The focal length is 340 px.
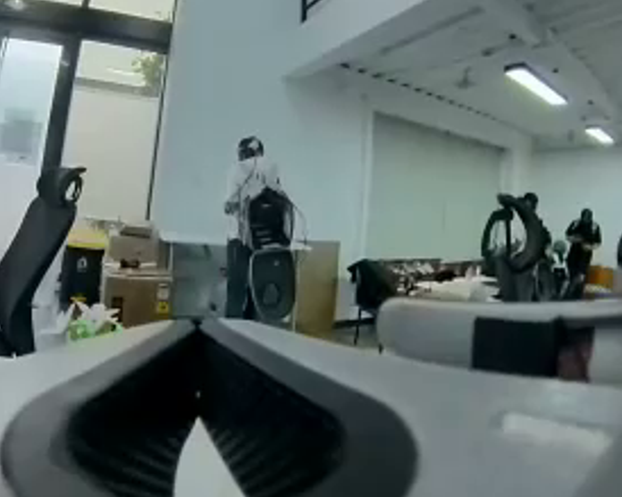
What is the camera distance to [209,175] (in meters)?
2.925

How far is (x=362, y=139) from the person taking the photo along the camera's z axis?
3.741 m

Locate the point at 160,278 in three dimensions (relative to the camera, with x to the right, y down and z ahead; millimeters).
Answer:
(-1006, 242, 2256)

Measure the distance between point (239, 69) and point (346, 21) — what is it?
1069 millimetres

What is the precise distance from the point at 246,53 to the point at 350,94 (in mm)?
1260

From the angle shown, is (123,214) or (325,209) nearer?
(123,214)

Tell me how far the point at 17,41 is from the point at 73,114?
92.0 cm

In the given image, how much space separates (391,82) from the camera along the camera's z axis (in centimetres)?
383.2

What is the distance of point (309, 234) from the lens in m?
3.561

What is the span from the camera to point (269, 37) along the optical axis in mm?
2943

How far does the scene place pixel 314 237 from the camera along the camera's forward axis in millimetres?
3597

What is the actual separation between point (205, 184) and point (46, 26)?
7.049 ft

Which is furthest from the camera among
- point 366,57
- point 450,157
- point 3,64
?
point 450,157

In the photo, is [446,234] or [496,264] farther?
[446,234]

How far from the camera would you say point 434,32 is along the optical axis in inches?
99.49

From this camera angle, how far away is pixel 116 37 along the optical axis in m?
2.345

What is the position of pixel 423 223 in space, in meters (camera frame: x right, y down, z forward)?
(1.402, -0.274, 4.529)

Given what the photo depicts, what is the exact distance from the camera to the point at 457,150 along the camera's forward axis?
4743 millimetres

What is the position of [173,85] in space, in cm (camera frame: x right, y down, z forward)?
(-114.6, -141.0, 258.5)

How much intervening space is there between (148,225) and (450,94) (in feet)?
12.601

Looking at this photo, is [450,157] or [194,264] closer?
[194,264]

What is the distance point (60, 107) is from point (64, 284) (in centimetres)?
159.4

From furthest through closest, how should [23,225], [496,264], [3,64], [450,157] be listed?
[450,157]
[3,64]
[23,225]
[496,264]
